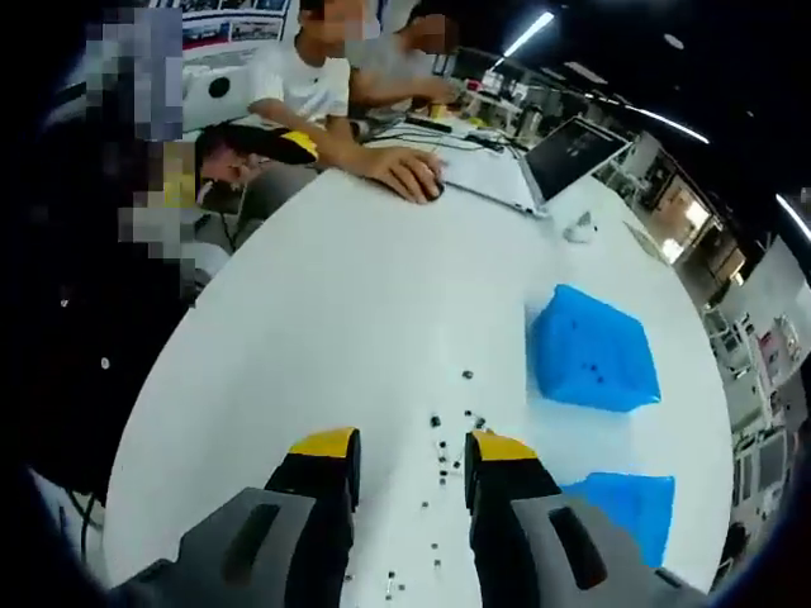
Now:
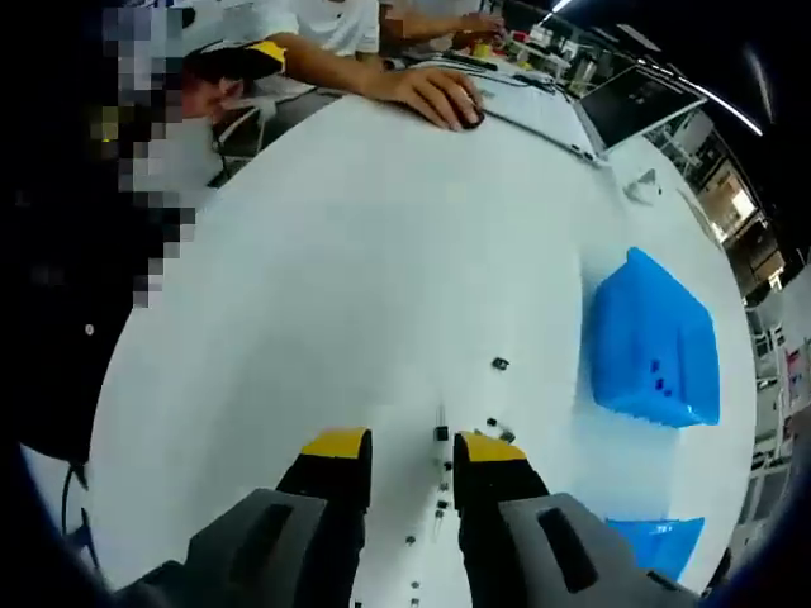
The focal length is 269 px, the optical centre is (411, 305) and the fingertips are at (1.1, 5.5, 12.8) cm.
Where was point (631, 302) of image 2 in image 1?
[562, 325]
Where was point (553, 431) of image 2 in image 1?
[514, 417]
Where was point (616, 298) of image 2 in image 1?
[550, 322]
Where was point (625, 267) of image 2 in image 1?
[554, 299]
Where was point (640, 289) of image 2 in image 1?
[569, 315]
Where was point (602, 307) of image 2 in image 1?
[541, 328]
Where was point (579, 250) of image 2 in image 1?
[521, 288]
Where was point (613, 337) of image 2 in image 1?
[551, 351]
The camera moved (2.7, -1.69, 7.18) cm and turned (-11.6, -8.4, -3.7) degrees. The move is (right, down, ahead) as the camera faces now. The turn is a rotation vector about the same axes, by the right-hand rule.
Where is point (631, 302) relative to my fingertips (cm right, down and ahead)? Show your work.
Same point in image 1: (562, 325)
Lens distortion: too large to triangulate
Depth by eye ≈ 14.0 cm
Right of the camera ≈ 15.3 cm
Down from the camera ≈ -0.2 cm
From the fingertips = (right, down, depth) − fingertips = (15.3, -0.2, 14.0) − (1.1, 5.5, 12.8) = (14.2, -5.7, 1.2) cm
If I closed now, would that point be between the fingertips? no
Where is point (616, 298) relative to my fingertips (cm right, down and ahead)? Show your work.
Same point in image 1: (550, 322)
Lens distortion: too large to triangulate
Depth by eye ≈ 16.0 cm
Right of the camera ≈ 15.6 cm
Down from the camera ≈ -0.6 cm
From the fingertips = (right, down, depth) − fingertips = (15.6, -0.6, 16.0) − (1.1, 5.5, 12.8) = (14.5, -6.1, 3.2) cm
If I closed now, would that point be between the fingertips? no
